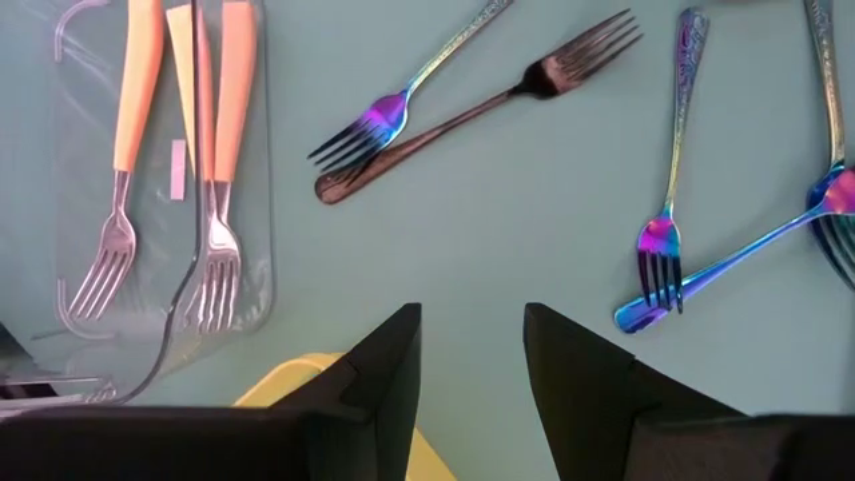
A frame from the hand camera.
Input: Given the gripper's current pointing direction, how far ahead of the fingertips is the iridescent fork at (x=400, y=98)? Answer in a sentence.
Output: Along the tool axis, the iridescent fork at (x=400, y=98) sits beyond the tool tip by 18.0 centimetres.
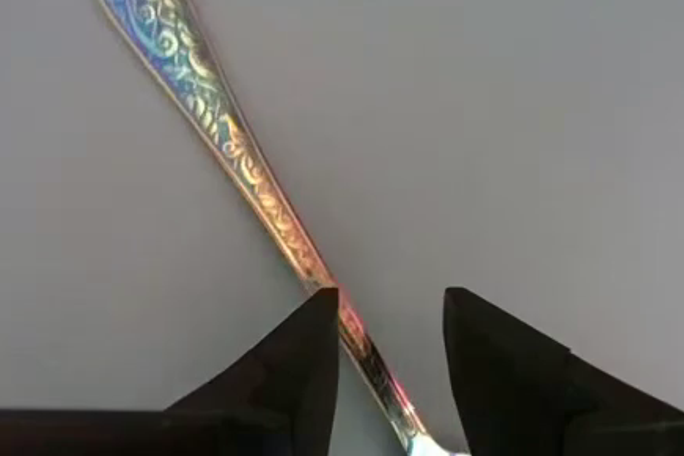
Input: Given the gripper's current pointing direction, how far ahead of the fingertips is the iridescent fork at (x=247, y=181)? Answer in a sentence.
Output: Along the tool axis, the iridescent fork at (x=247, y=181) sits beyond the tool tip by 1.6 centimetres.
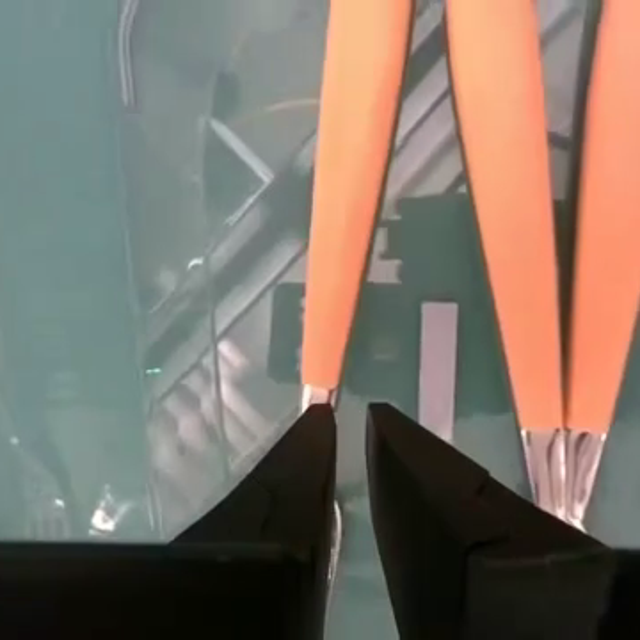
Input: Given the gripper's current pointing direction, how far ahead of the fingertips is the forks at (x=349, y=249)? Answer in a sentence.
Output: Along the tool axis, the forks at (x=349, y=249) sits beyond the tool tip by 4.8 centimetres.
